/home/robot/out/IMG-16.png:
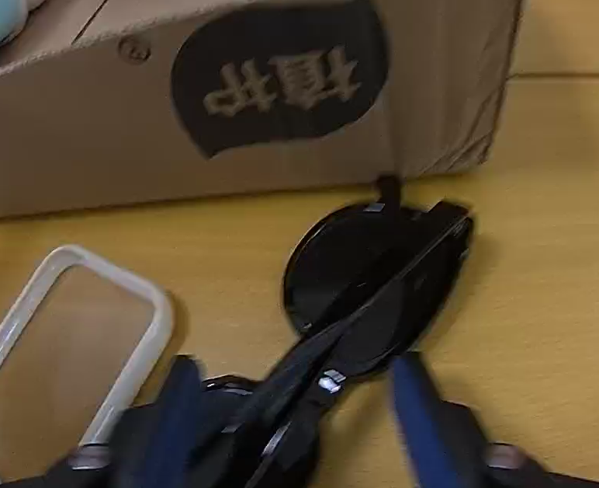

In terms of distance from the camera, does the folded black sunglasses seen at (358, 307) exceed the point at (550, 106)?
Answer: No
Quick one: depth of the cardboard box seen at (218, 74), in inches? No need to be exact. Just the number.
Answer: 5
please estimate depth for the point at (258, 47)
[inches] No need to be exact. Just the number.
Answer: 5
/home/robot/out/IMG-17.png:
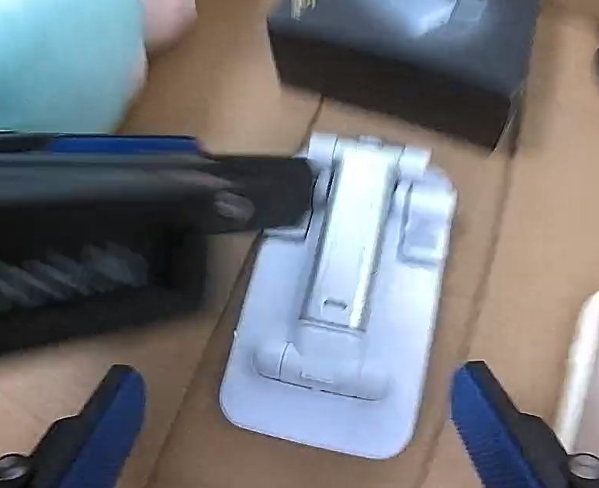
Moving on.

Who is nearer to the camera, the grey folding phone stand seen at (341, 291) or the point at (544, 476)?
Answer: point at (544, 476)
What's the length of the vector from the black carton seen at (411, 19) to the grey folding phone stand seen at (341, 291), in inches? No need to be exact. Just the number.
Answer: 4
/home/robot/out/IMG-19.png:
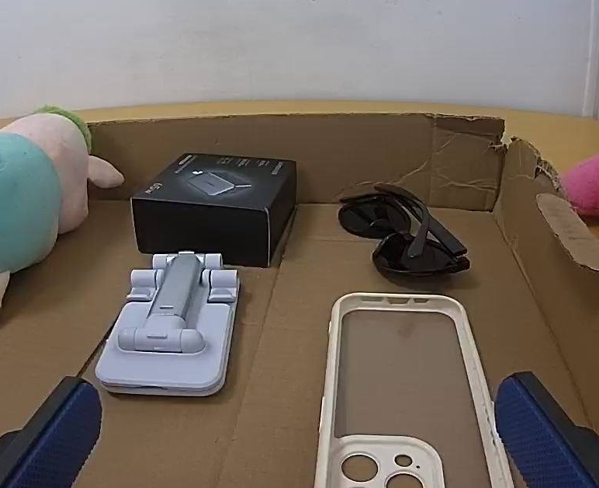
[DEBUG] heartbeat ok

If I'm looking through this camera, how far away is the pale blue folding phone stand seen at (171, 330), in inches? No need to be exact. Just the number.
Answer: 9
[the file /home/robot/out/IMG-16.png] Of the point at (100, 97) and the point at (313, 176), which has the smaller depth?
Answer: point at (100, 97)
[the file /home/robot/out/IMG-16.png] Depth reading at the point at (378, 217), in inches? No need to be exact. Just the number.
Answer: 6
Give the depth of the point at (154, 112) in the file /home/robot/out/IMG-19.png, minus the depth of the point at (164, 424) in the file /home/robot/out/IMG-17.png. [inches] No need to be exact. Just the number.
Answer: 25
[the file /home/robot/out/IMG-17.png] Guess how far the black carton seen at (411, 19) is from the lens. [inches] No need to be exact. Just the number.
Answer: 7
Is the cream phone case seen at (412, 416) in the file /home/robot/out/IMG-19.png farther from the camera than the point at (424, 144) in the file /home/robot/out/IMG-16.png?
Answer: Yes
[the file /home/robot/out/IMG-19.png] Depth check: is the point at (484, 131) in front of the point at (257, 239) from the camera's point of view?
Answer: No
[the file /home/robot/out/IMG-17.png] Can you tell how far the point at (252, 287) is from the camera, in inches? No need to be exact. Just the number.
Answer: 7
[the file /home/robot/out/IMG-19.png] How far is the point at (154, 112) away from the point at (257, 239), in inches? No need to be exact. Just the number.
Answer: 24
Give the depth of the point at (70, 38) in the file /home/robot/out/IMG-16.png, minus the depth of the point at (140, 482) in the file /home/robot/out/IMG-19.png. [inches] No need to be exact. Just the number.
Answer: 5
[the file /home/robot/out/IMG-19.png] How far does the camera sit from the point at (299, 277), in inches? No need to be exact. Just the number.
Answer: 12
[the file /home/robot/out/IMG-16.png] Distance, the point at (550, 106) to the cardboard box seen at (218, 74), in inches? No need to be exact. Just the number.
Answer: 5
